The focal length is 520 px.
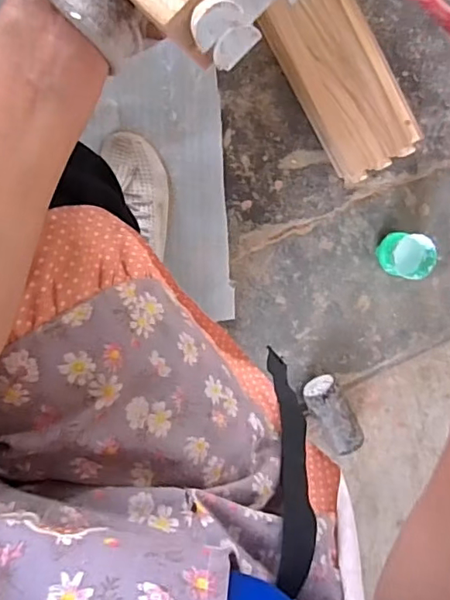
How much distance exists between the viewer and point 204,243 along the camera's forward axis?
0.733 meters

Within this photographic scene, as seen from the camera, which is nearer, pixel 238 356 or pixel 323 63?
pixel 238 356

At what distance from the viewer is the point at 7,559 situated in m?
0.245

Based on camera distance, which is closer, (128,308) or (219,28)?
(219,28)

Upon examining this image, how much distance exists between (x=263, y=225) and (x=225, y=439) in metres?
0.423

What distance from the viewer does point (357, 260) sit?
771 mm

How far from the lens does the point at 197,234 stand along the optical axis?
730 millimetres

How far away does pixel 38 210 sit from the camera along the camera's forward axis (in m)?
0.263

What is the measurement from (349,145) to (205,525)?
53.7 centimetres

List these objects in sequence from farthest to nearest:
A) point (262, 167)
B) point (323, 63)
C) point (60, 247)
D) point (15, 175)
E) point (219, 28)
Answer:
point (262, 167) > point (323, 63) > point (60, 247) > point (15, 175) > point (219, 28)

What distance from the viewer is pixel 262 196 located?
29.13 inches

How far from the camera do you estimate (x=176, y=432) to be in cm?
35.1

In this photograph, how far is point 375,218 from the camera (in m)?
0.769

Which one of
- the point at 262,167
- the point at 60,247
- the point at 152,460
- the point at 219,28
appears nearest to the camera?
the point at 219,28

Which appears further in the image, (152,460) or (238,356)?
(238,356)

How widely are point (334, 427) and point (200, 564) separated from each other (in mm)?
532

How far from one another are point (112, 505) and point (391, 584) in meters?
0.167

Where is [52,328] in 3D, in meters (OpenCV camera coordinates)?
(-0.099, 0.015, 0.305)

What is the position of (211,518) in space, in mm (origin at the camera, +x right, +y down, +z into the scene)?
(-8, 129, 339)

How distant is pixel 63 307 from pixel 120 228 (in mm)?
90

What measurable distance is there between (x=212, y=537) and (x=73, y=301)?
0.162 metres

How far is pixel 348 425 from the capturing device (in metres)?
0.756

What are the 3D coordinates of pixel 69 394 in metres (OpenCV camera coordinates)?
(-0.092, 0.054, 0.321)
